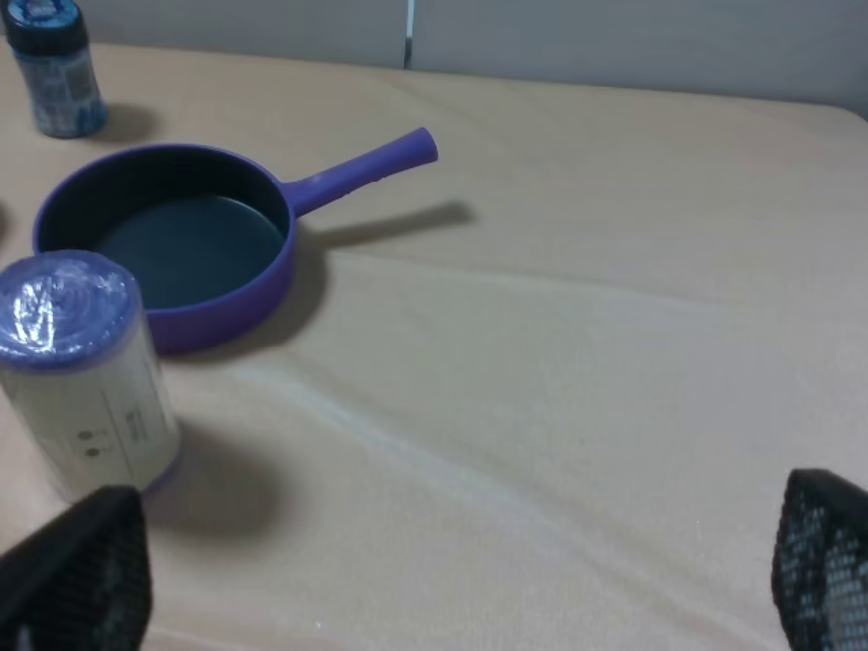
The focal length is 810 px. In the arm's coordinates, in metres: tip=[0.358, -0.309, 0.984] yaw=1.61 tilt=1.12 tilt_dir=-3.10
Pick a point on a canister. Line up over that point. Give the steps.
Canister: pixel (84, 373)
Where the gripper would land: below the picture
Offset right in the picture ≈ -0.136 m
Offset up in the picture ≈ 0.141 m
Picture right, in the arm's axes = (cos(yaw), sin(yaw)) = (cos(1.61), sin(1.61)) = (-0.039, 0.999)
Picture up, in the arm's axes = (-sin(yaw), cos(yaw)) = (-0.999, -0.039)
Move = offset right * picture right + offset up * picture up = -0.136 * (-0.039, 0.999) + 0.141 * (-0.999, -0.039) = (-0.136, -0.141) m
Target = tip + move = (0.358, -0.309) + (-0.136, -0.141) = (0.222, -0.450) m
Distance to move = sqrt((-0.136)^2 + (-0.141)^2) = 0.196 m
Lined up already (within 0.02 m)? 0.196 >= 0.02, so no
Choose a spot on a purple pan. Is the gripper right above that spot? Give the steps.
Purple pan: pixel (163, 251)
Where the gripper would land: below the picture
Offset right in the picture ≈ -0.164 m
Offset up in the picture ≈ 0.312 m
Picture right, in the arm's axes = (cos(yaw), sin(yaw)) = (cos(1.61), sin(1.61)) = (-0.039, 0.999)
Picture up, in the arm's axes = (-sin(yaw), cos(yaw)) = (-0.999, -0.039)
Move = offset right * picture right + offset up * picture up = -0.164 * (-0.039, 0.999) + 0.312 * (-0.999, -0.039) = (-0.305, -0.176) m
Target = tip + move = (0.358, -0.309) + (-0.305, -0.176) = (0.053, -0.485) m
Distance to move = sqrt((-0.305)^2 + (-0.176)^2) = 0.352 m
Lined up (within 0.02 m)? 0.352 >= 0.02, so no
